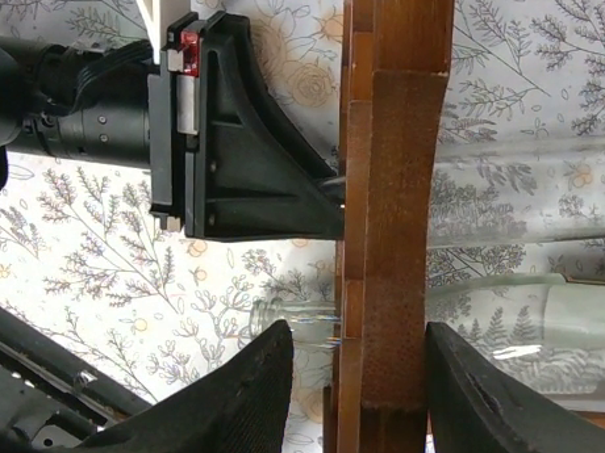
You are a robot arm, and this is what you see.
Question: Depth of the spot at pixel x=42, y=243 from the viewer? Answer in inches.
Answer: About 15.4 inches

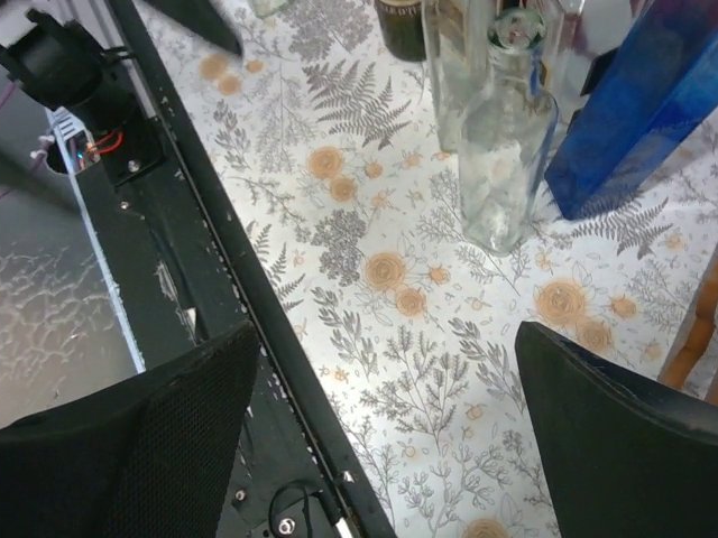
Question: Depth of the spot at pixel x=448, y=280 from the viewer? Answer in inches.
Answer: About 18.6 inches

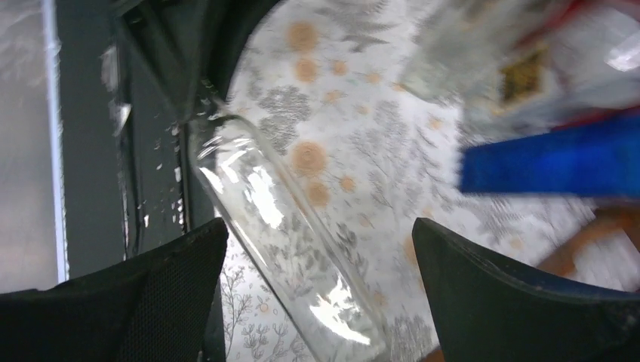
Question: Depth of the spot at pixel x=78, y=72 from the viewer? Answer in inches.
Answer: About 13.8 inches

